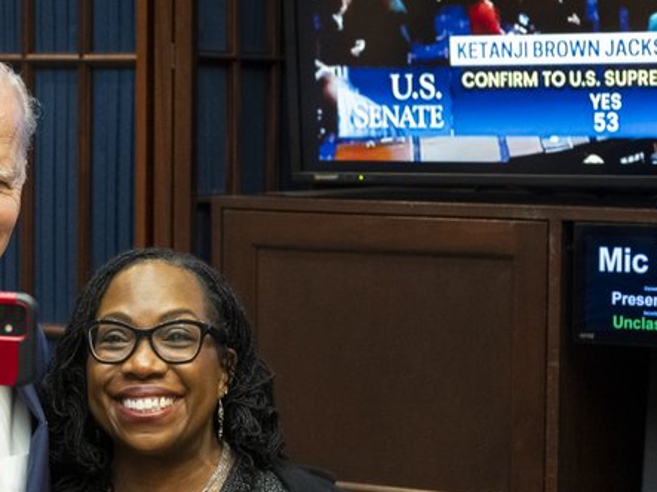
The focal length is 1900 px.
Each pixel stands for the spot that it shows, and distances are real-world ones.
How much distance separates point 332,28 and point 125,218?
489 mm

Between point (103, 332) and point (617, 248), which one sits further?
point (617, 248)

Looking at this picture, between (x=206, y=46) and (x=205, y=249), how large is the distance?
0.34 metres

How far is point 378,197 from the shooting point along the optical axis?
3.08 m

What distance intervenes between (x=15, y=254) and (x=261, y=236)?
0.53 metres

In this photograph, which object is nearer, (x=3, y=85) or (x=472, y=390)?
(x=3, y=85)

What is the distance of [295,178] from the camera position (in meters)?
3.13

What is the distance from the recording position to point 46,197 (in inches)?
130

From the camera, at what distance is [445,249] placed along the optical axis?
2900mm

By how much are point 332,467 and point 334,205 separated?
42 centimetres

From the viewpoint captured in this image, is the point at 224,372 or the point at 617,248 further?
the point at 617,248

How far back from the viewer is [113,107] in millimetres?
3219

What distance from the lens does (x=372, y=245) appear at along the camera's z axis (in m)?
2.96

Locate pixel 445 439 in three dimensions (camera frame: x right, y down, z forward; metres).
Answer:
(0.18, 0.30, 2.94)

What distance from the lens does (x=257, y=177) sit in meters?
3.28

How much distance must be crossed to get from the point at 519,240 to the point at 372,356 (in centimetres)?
31

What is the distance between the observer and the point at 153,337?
2.02 metres

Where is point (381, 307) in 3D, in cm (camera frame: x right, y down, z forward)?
(8, 10, 296)

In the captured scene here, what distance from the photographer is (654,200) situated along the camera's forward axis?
2969mm

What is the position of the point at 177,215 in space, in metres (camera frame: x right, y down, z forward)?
(-0.25, -0.05, 3.09)

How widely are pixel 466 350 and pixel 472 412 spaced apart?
10 cm
